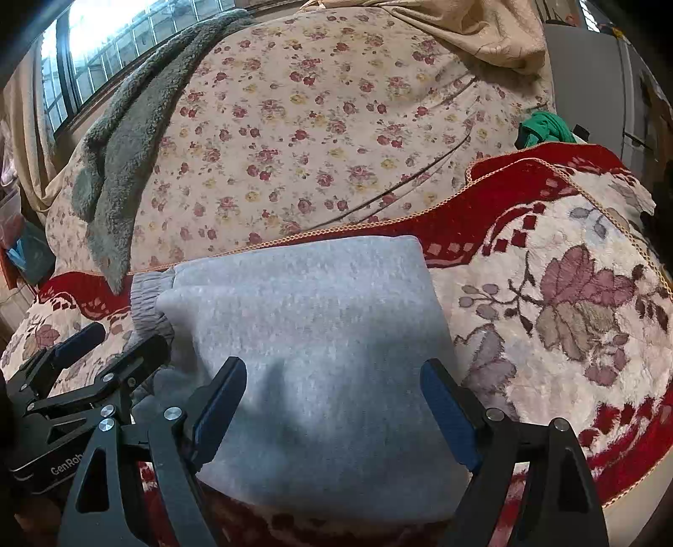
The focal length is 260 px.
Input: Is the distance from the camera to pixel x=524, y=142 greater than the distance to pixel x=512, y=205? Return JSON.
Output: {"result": true}
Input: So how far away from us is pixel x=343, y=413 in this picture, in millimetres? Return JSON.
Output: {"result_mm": 123}
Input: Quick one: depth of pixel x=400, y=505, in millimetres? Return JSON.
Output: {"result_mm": 88}
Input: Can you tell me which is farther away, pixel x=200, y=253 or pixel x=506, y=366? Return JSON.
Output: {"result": "pixel x=200, y=253"}
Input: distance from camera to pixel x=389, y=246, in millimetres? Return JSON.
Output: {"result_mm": 211}
